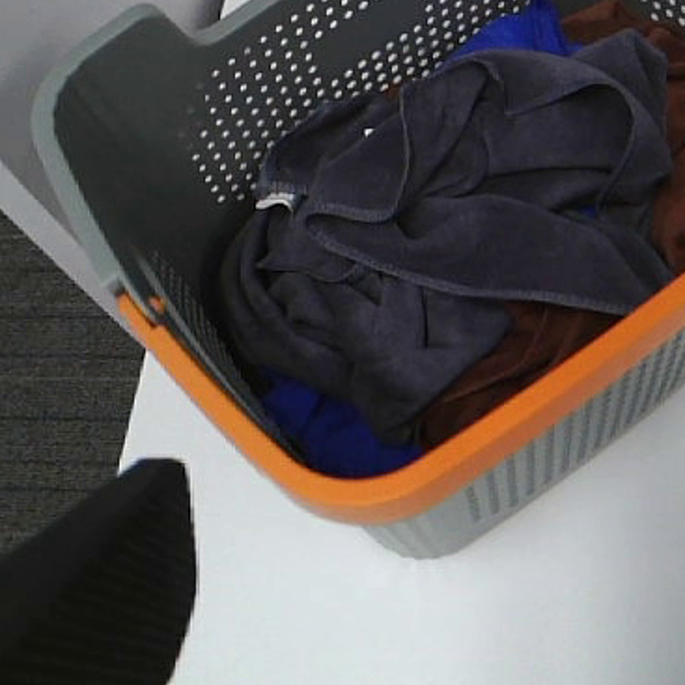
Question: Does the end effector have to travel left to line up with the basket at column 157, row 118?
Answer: Yes

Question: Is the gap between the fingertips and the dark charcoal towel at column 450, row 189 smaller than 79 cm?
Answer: Yes

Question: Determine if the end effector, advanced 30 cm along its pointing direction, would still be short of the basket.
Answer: Yes

